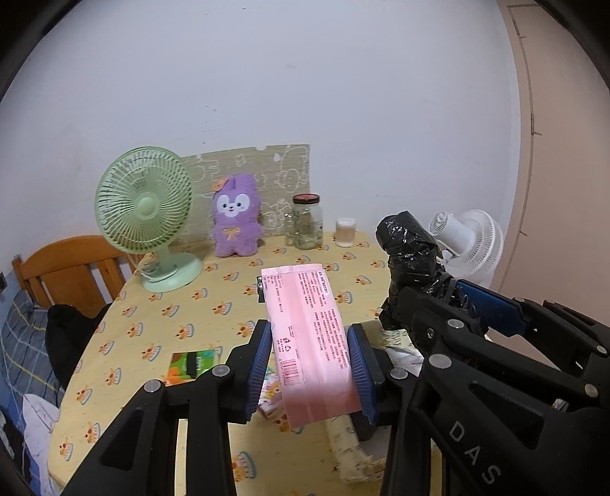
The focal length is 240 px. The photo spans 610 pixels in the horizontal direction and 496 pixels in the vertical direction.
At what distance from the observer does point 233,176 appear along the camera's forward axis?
2.020ft

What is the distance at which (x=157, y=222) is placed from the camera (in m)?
0.38

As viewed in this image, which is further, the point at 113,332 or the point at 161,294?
the point at 161,294

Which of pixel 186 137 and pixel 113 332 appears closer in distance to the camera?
pixel 113 332

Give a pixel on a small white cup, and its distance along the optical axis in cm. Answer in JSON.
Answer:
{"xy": [346, 232], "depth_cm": 63.9}

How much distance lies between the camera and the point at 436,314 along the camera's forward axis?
0.10 meters

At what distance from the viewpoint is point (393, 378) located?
7.2 centimetres

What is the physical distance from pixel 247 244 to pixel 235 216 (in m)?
0.08

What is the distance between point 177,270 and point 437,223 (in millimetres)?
783

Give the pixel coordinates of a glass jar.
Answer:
(307, 221)

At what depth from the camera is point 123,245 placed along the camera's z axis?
362 millimetres

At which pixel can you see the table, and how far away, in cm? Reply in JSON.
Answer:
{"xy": [160, 305], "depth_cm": 43.2}

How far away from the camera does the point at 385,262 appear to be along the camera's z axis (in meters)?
0.57

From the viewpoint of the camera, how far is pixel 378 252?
621 millimetres

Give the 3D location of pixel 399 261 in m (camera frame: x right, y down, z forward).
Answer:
(0.048, -0.003, 0.118)

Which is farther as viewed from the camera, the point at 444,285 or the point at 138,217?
the point at 138,217

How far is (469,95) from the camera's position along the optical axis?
1.916 feet

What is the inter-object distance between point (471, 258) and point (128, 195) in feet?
3.07

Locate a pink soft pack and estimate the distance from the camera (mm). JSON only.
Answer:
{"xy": [309, 336], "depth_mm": 118}

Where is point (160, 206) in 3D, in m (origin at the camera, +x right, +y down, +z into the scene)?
(-0.281, -0.116, 0.375)

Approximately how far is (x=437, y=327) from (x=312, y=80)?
71.4 centimetres
